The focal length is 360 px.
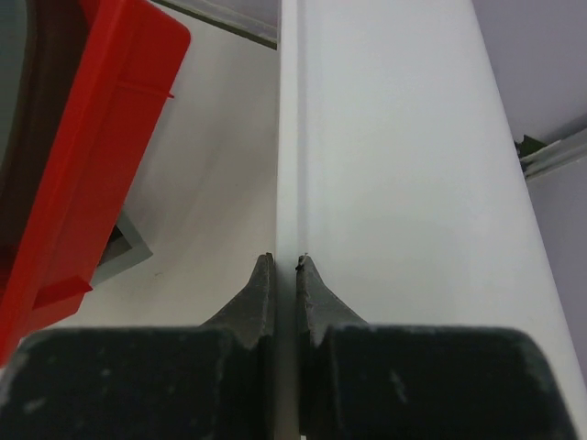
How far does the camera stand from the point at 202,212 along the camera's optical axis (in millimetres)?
481

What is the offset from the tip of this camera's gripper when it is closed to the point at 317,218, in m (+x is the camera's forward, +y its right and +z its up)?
(0.041, 0.015, 0.018)

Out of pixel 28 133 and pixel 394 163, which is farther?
pixel 28 133

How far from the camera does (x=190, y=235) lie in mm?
470

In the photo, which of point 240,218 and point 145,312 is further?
point 240,218

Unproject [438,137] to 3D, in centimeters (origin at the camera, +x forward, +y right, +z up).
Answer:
(21.8, 8.9, 5.2)

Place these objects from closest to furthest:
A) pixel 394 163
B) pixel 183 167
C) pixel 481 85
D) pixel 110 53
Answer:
pixel 110 53 < pixel 394 163 < pixel 481 85 < pixel 183 167

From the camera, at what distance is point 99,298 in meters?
0.42

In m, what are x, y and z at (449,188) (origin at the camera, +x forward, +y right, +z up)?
(0.207, 0.091, 0.019)

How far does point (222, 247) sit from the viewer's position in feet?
1.56

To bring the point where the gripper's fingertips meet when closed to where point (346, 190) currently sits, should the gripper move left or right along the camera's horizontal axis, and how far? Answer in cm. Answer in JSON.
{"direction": "right", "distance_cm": 3.1}

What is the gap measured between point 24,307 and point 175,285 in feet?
0.72

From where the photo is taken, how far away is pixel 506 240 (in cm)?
19.7

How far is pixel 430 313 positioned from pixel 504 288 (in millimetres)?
44

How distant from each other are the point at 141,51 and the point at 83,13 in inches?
3.34

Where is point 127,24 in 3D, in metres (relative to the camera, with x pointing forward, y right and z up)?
(0.178, -0.083, 0.099)

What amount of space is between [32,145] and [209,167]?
262mm

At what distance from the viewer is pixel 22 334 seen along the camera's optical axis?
0.25m

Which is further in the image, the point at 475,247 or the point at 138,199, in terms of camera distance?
the point at 138,199

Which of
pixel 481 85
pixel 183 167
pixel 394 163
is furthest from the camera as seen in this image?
pixel 183 167

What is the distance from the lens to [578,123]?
60.4cm

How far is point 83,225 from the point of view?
0.24 metres

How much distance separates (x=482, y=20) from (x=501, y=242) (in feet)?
1.40

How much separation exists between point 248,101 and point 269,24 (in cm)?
14.1

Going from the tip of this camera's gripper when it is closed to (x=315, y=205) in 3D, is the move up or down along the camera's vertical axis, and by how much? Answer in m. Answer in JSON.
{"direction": "up", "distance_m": 0.025}

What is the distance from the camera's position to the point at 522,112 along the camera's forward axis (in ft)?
2.02

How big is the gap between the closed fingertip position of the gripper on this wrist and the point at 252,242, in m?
0.34
